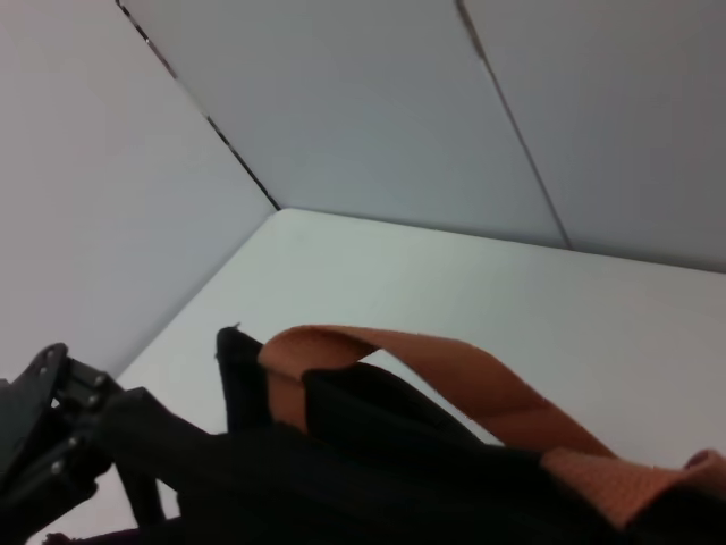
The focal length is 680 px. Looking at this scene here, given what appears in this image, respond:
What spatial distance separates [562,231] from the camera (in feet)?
1.691

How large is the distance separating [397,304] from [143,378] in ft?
0.950

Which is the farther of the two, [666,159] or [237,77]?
[237,77]

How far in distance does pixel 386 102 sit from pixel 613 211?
0.187 metres

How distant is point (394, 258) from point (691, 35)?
0.359 metres

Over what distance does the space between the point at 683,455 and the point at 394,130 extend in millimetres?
314

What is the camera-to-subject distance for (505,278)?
0.538 m

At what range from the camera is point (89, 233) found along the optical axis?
2.329 ft

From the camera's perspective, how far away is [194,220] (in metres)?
0.790

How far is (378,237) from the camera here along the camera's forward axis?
2.235ft

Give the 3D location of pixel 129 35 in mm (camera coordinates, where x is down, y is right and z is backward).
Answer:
(-239, -241, -695)

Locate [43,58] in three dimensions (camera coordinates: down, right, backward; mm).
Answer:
(-201, -305, -647)

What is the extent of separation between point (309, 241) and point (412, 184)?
18.7 cm

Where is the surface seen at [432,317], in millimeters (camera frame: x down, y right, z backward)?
(35, 50, -549)

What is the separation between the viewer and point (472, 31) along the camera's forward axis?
1.307 feet

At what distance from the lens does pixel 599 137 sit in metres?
0.406

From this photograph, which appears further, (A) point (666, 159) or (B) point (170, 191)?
(B) point (170, 191)

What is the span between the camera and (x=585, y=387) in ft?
1.409

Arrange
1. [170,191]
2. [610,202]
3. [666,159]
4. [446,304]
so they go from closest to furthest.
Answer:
[666,159]
[610,202]
[446,304]
[170,191]

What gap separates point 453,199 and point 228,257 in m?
0.354

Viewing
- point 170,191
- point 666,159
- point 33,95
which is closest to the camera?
point 666,159

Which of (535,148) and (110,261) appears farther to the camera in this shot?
(110,261)

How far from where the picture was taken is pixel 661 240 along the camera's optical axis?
0.450 meters
